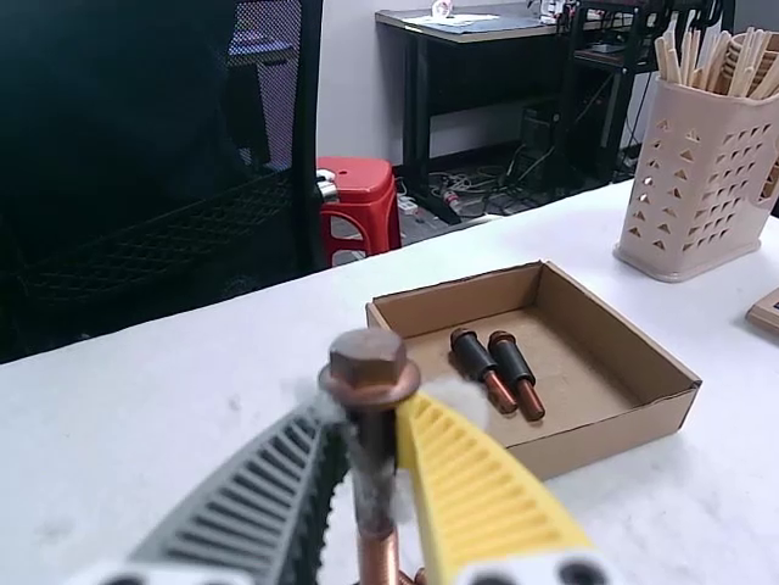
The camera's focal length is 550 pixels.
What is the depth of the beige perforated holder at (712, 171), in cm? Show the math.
True size ≈ 15.3 cm
Edges: (683, 279), (726, 97)
Size in the image = √((726 − 683)² + (279 − 97)²) = 187 px
Depth = focal length × true size / size in the image = 550 × 15.3 / 187 = 45.0 cm
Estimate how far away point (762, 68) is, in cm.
43.2
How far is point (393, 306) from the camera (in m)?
0.405
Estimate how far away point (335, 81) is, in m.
2.315
